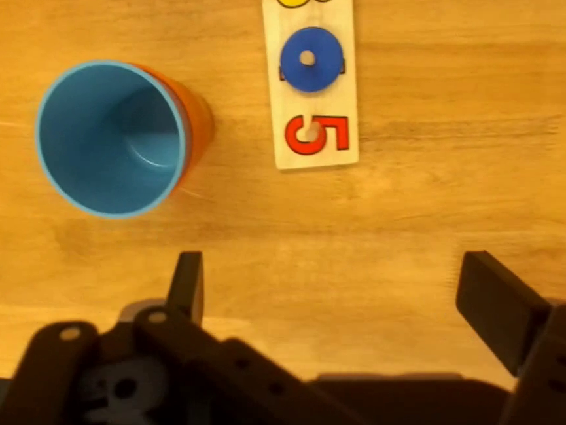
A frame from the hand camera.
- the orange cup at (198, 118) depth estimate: 28 cm
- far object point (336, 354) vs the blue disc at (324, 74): Point (336, 354)
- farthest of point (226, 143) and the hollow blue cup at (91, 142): Point (226, 143)
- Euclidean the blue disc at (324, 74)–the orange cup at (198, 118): 8 cm
